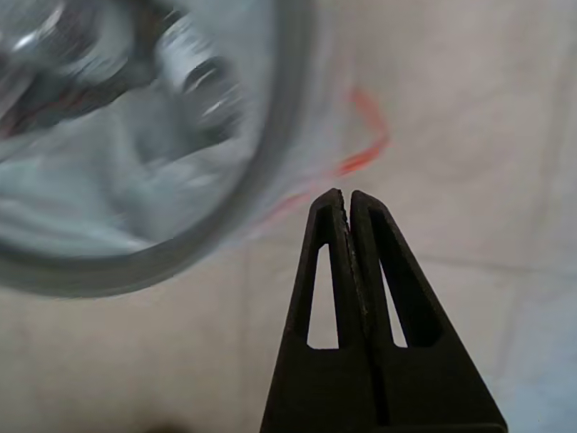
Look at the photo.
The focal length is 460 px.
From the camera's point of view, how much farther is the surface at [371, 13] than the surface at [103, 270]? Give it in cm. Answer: 16.1cm.
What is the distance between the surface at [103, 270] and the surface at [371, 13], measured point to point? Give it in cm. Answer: 31.1cm.
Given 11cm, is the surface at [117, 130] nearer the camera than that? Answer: No.
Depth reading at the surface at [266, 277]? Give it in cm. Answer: 51.3cm.
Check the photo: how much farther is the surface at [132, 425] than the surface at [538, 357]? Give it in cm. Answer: 14.0cm.
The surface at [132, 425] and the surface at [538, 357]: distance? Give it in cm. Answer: 52.6cm.
